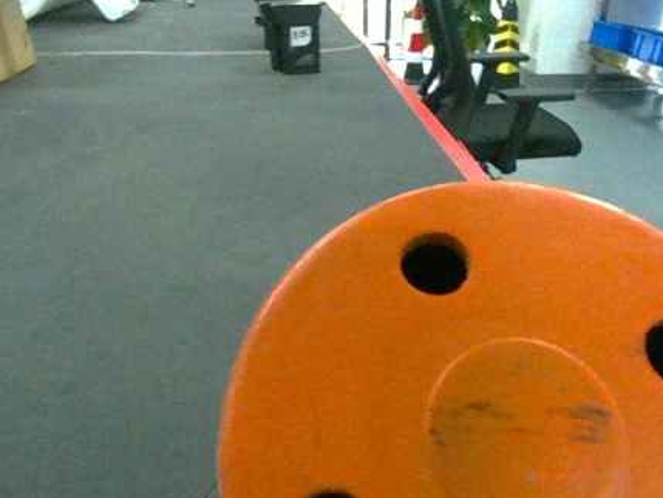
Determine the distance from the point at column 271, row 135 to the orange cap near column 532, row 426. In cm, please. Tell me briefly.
Approximately 90.3 cm.
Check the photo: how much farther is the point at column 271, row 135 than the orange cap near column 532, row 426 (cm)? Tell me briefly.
87.6 cm.
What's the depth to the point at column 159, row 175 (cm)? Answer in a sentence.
The depth is 80.4 cm.
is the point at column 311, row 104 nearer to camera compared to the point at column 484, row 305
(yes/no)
no
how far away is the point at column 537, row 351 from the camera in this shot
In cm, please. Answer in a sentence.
I'd estimate 7.4 cm.
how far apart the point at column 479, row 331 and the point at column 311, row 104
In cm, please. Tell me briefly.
Roughly 106.0 cm in a straight line.
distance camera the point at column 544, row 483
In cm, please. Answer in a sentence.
That's 7.2 cm.
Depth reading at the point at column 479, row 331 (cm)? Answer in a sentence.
I'd say 7.7 cm.
